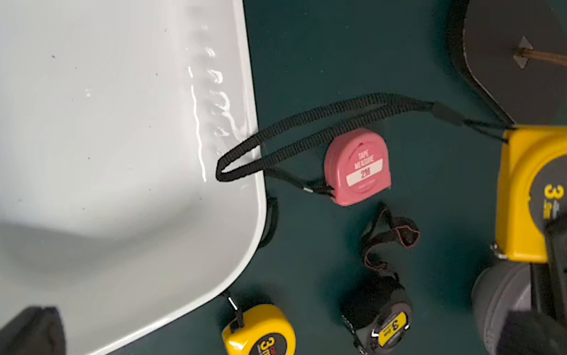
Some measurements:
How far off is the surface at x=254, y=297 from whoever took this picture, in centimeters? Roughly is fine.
41

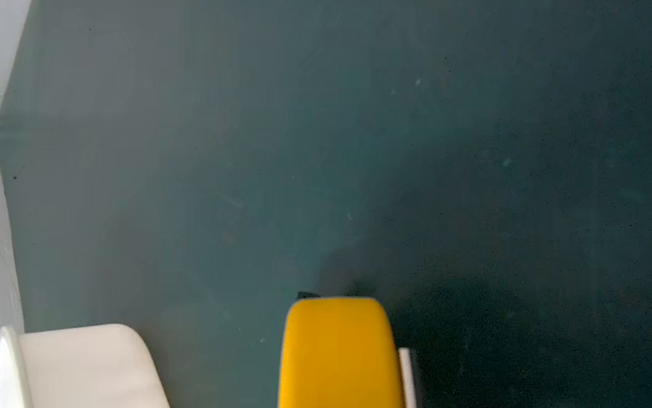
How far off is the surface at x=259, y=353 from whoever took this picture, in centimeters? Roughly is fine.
16

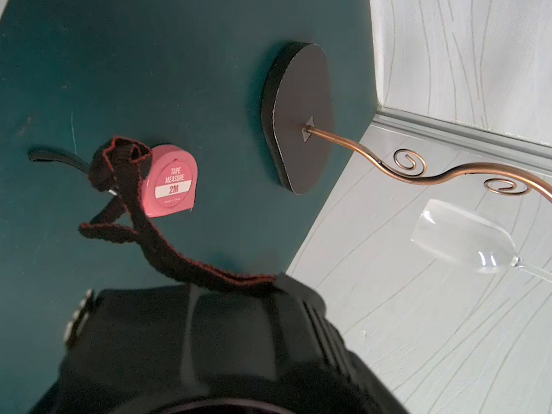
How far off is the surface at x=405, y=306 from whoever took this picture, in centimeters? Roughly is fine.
61

